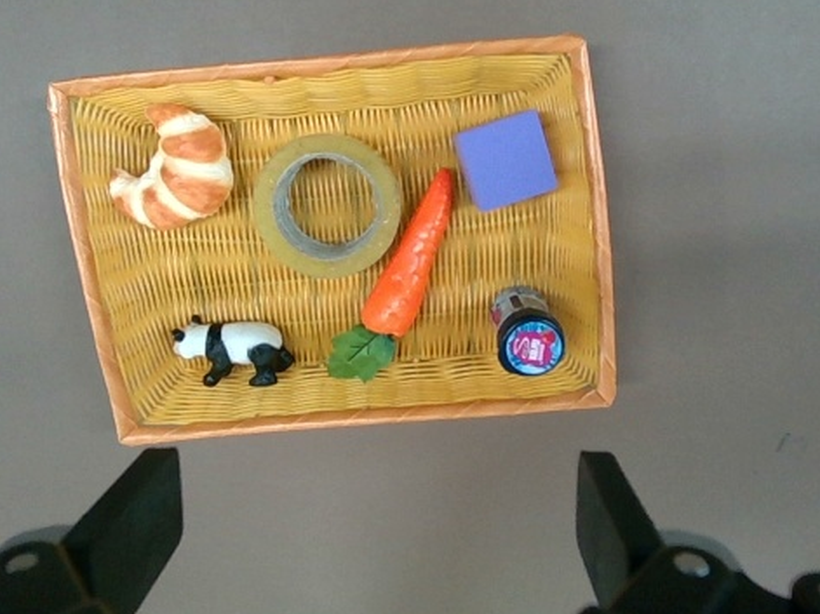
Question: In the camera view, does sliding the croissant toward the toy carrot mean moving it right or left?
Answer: right

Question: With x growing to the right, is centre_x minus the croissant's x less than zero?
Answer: no

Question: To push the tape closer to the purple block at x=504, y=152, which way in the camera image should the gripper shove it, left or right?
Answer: right

